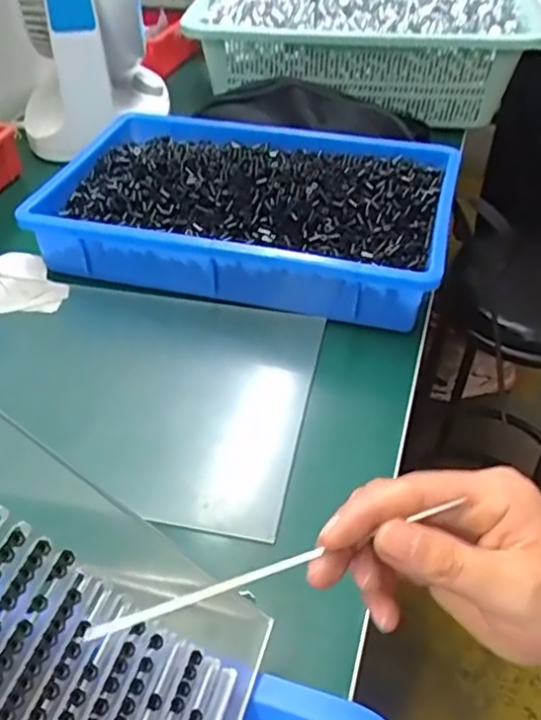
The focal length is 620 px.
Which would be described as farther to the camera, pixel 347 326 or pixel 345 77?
pixel 345 77

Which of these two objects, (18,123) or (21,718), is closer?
(21,718)

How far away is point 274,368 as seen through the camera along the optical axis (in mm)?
548

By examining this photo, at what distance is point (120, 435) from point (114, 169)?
278mm

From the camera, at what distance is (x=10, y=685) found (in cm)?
20.7

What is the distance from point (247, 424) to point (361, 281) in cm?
15.4

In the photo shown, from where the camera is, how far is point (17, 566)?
0.748 feet

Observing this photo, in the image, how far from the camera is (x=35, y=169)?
2.618ft

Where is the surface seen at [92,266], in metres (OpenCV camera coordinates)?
(-0.162, -0.084, 0.574)

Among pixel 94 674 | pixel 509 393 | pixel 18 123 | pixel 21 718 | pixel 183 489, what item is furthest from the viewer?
pixel 509 393

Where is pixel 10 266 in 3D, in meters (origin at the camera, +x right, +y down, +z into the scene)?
(-0.246, -0.088, 0.593)

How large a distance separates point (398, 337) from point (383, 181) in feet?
0.544

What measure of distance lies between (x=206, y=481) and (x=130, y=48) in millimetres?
559

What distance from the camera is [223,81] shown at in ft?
2.811

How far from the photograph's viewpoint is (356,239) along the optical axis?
571 millimetres

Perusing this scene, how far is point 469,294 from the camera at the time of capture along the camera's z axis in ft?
2.840

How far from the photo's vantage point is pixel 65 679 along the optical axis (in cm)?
22.1

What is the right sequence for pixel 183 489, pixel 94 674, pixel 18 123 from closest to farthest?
pixel 94 674, pixel 183 489, pixel 18 123

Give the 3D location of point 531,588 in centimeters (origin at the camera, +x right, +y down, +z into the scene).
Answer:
(9.4, 8.3, 22.1)

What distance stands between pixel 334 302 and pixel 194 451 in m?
0.175

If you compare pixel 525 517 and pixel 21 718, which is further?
pixel 525 517

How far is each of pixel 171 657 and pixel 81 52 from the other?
0.673 metres

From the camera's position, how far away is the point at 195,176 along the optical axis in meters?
0.596
